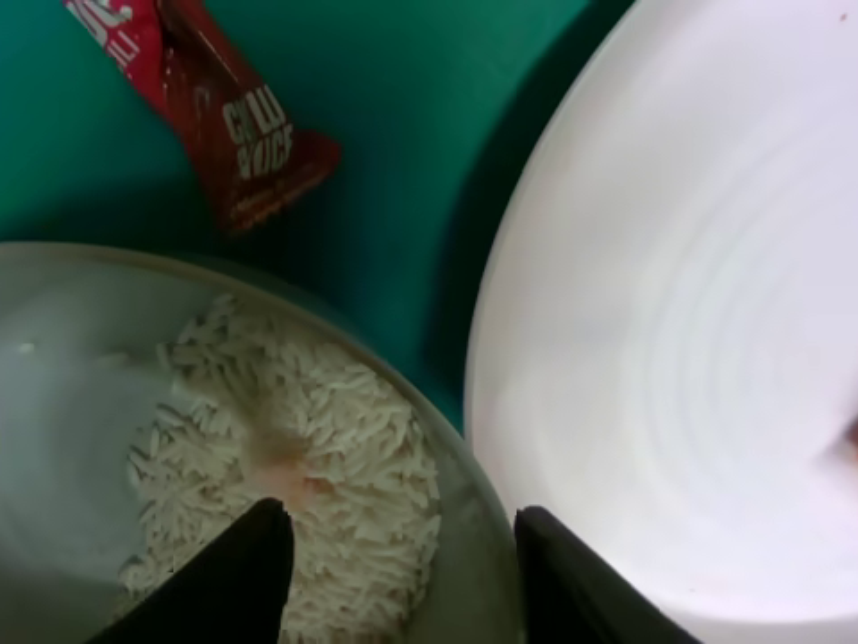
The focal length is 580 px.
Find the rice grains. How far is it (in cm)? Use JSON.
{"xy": [313, 467], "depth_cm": 11.2}
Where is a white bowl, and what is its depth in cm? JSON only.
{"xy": [9, 412], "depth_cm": 11.3}
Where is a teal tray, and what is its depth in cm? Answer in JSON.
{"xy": [420, 108], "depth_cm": 10.5}
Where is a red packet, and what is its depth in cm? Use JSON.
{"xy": [217, 108], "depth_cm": 9.3}
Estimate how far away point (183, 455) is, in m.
0.115
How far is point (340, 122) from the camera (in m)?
0.105
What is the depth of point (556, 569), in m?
0.073
